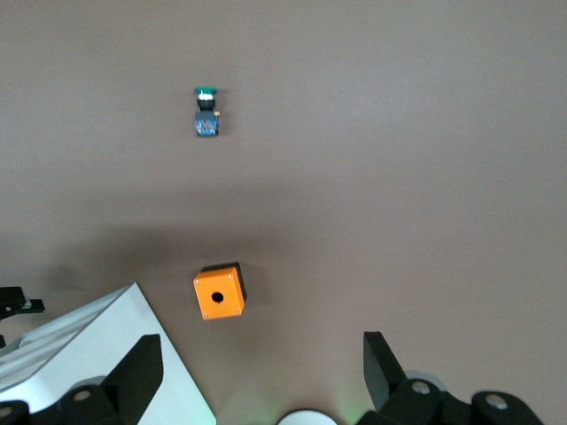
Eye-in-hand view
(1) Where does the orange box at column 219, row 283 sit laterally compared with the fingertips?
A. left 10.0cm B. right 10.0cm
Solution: A.
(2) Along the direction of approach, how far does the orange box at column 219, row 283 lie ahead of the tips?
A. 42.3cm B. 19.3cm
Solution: A.
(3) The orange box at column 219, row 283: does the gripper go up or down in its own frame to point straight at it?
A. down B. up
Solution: A.
